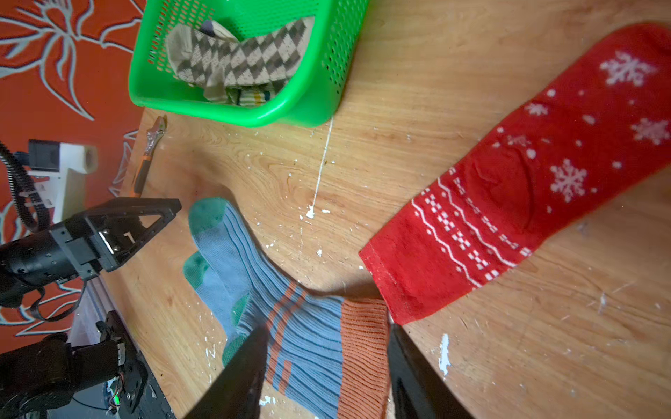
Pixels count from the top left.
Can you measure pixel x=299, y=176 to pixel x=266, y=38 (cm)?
Around 18.2 cm.
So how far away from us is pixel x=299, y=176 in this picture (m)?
Close to 0.294 m.
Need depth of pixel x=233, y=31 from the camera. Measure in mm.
406 mm.
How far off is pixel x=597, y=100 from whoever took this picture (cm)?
Maybe 15.6 cm.
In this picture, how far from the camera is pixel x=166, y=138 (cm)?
Roughly 49.5 cm from the viewpoint.
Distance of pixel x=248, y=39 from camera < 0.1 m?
No.
